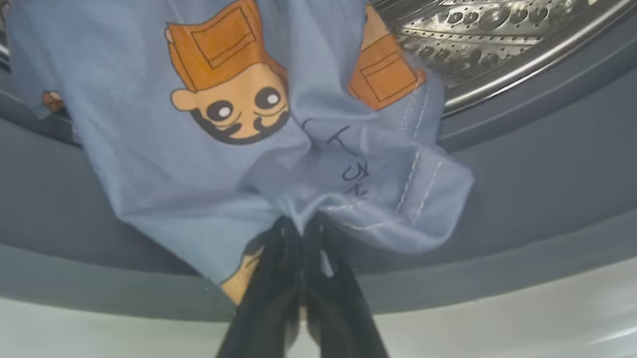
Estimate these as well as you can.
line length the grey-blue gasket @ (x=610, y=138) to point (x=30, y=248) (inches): 7
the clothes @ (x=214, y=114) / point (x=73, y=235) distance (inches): 2
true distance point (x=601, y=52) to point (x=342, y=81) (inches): 4
